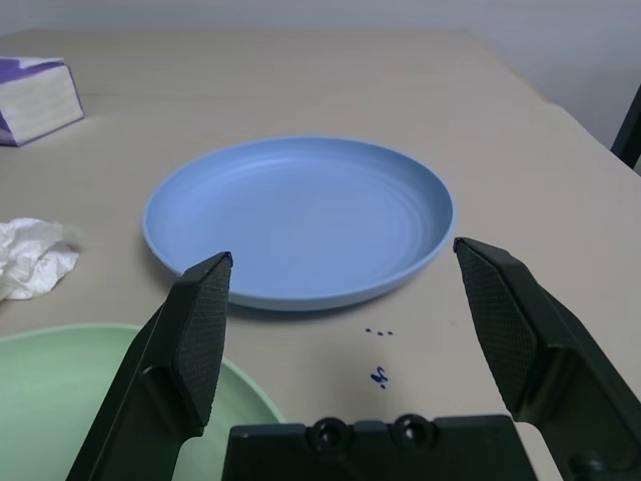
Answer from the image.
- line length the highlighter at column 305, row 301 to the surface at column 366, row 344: Not visible.
- pixel of the pale blue round plate: column 298, row 219
- depth separation the surface at column 476, row 421 to the surface at column 487, row 272: 40 mm.
